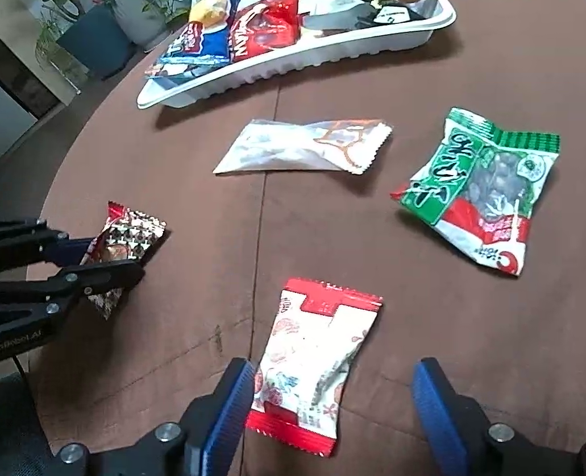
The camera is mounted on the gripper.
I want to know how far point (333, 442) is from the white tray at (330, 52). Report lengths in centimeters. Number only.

25.1

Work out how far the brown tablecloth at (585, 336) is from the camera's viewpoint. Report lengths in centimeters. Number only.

9.9

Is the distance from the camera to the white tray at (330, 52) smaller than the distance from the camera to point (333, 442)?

no

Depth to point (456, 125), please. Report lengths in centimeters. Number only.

16.4

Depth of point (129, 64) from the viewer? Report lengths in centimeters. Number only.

219.0

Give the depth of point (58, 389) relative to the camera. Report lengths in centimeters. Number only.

20.0

